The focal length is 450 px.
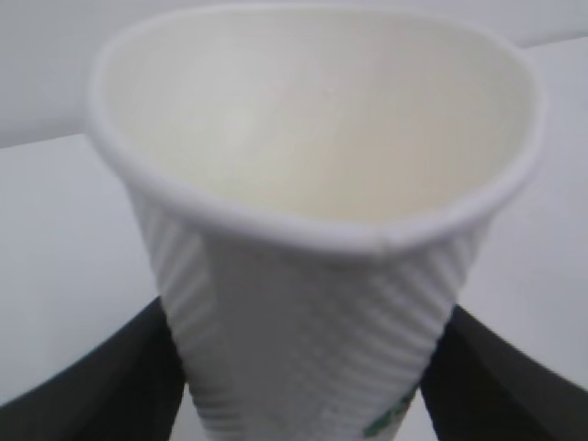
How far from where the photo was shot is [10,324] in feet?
0.65

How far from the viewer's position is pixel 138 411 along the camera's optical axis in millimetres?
87

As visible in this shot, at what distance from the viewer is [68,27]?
28.8 centimetres

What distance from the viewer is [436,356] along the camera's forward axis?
0.10 meters

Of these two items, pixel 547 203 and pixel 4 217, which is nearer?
pixel 4 217

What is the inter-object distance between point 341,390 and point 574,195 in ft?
0.98

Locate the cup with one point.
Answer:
[312, 231]

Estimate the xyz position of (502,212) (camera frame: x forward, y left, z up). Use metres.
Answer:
(0.288, -0.132, -0.005)

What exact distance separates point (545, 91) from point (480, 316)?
299mm

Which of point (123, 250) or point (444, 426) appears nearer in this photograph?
point (444, 426)

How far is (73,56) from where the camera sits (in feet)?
0.99

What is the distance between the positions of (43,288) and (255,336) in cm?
18.3

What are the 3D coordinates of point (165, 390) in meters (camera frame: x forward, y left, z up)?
(0.102, 0.029, -0.042)

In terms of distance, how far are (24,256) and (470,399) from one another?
0.720 ft

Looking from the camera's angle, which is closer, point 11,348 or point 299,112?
point 299,112

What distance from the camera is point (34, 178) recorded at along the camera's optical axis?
10.83 inches

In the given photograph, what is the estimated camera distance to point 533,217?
11.30 inches

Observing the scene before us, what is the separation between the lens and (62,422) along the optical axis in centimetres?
6.5
